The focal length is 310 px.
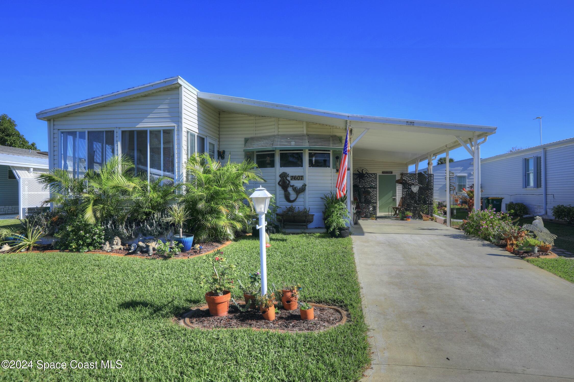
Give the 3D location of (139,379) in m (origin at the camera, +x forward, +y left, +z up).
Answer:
(2.53, 1.19, -1.53)

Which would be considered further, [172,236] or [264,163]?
[264,163]

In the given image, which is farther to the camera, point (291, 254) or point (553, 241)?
point (553, 241)

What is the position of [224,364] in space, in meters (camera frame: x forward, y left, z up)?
(2.71, 0.54, -1.51)

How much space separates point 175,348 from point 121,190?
582cm

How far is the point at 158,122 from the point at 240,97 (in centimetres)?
250

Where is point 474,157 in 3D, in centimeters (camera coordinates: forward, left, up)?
(963, -578, 105)

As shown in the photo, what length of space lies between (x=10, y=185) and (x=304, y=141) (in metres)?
16.5

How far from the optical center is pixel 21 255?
22.3 ft

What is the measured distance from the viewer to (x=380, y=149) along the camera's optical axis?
13.9 m

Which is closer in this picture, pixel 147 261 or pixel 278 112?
pixel 147 261

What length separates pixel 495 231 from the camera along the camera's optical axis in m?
8.49

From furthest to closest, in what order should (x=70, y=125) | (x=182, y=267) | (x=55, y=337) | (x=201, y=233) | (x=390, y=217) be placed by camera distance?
(x=390, y=217) → (x=70, y=125) → (x=201, y=233) → (x=182, y=267) → (x=55, y=337)

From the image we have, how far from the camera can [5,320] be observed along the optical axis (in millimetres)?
3568

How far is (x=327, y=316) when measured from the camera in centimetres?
374

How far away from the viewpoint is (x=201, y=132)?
32.6ft

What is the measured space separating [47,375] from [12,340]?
0.93 m

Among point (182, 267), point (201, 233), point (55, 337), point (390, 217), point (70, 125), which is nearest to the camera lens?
point (55, 337)

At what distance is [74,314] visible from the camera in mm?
3750

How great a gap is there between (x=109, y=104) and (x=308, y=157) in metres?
6.30

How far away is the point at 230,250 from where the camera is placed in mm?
7211

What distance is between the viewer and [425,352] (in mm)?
3018

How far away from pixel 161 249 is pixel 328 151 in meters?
6.37
